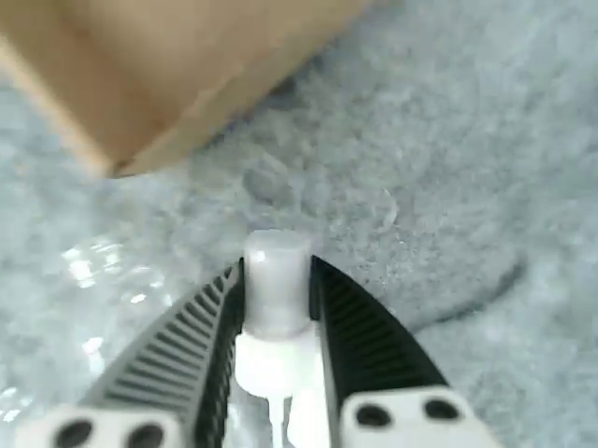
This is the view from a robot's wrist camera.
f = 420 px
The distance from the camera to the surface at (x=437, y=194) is 14.5cm.
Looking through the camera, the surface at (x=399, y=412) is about 7.4cm away.
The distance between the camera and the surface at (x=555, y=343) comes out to 15.5cm.
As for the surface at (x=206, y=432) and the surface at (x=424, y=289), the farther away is the surface at (x=424, y=289).
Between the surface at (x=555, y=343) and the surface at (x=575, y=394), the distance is 2.4cm.
